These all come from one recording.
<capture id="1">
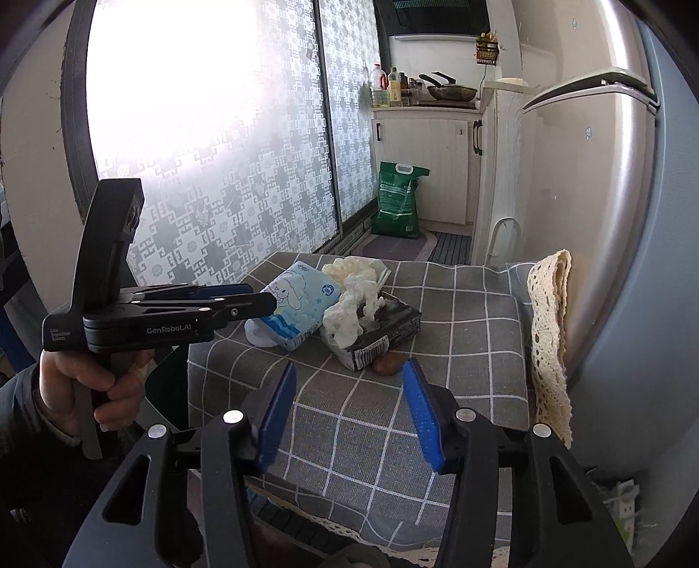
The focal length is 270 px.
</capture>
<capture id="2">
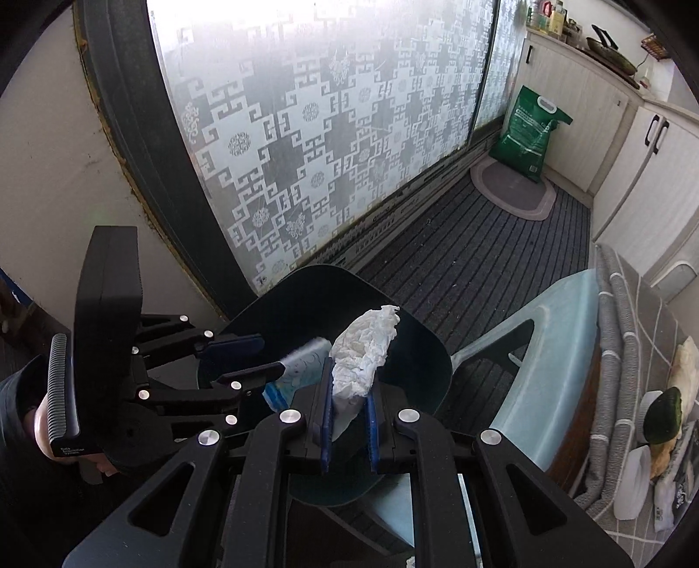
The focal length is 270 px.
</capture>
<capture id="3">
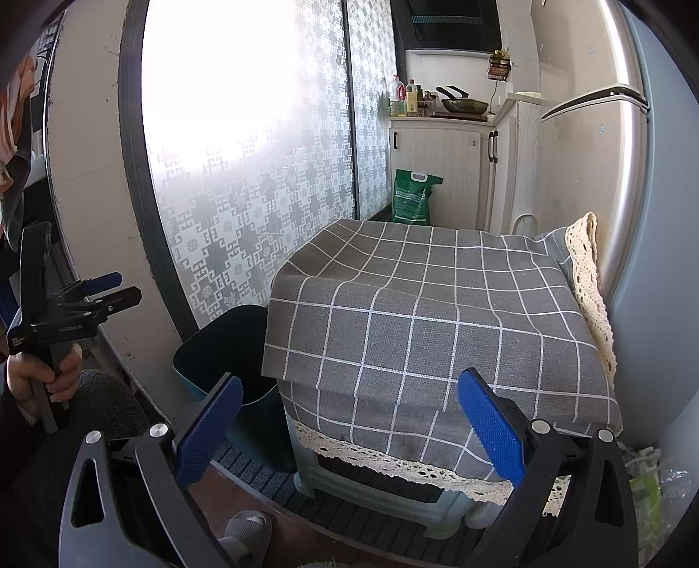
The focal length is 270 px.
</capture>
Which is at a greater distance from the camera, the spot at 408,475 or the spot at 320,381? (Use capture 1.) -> The spot at 320,381
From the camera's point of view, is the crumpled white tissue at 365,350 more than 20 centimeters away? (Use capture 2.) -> No
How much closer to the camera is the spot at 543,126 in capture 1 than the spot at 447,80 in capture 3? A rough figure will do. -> 111 centimeters
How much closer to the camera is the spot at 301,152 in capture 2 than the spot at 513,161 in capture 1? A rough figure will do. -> 10 centimeters
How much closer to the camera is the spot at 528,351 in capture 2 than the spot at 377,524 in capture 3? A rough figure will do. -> 20 centimeters
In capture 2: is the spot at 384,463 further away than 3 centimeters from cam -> Yes
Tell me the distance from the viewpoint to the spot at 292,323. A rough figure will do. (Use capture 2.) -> Approximately 37 centimeters
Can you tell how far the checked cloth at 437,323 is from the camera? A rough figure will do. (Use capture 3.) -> Approximately 18 centimeters
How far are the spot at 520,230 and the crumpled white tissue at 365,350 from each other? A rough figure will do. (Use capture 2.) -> Approximately 92 centimeters
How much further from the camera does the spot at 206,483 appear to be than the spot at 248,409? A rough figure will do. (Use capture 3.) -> Approximately 13 centimeters
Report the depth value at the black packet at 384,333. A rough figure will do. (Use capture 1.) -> Approximately 20 centimeters
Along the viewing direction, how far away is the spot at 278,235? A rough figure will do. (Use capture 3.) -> Approximately 77 centimeters
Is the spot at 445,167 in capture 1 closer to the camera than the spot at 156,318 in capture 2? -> No
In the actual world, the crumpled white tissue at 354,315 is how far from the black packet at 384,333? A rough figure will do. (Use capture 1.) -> Approximately 4 centimeters
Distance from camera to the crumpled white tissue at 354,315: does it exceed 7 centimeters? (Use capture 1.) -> Yes
